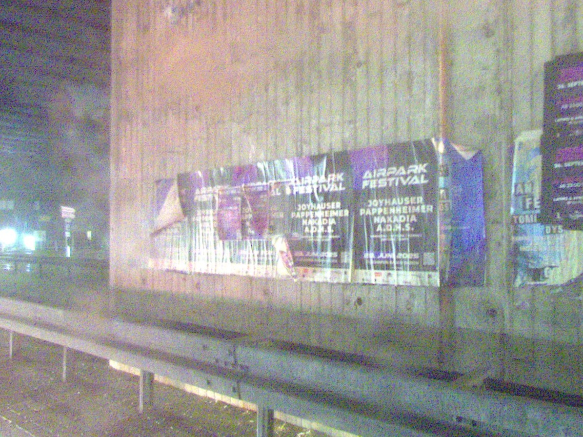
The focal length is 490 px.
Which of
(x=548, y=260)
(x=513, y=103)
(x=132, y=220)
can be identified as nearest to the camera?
(x=548, y=260)

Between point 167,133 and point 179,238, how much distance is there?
3.13 ft

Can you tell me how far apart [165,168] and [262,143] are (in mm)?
1273

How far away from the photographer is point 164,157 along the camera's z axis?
447cm

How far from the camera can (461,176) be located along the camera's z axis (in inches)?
107

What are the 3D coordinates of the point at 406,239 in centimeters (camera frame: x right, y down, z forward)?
(68, 12, 286)

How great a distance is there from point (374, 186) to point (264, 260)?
3.46ft

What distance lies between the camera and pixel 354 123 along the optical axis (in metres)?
3.13

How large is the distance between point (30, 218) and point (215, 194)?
201ft

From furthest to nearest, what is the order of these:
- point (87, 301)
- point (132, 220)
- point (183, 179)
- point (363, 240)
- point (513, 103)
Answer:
1. point (87, 301)
2. point (132, 220)
3. point (183, 179)
4. point (363, 240)
5. point (513, 103)

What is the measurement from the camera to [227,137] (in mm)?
3922

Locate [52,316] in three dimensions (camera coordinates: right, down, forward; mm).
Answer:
(-4119, 1661, 8552)

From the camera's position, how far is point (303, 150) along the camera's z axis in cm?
340

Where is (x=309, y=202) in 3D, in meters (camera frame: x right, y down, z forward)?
(0.12, -0.11, 3.33)

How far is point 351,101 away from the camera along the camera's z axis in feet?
10.3

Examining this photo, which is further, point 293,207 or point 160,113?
point 160,113

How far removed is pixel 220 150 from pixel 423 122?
1.78m

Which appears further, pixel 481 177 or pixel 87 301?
pixel 87 301

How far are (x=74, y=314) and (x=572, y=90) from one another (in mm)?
8799

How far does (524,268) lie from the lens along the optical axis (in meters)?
2.42

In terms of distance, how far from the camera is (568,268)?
2278 mm

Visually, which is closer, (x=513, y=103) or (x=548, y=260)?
(x=548, y=260)

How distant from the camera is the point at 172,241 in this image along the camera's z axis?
4434 mm
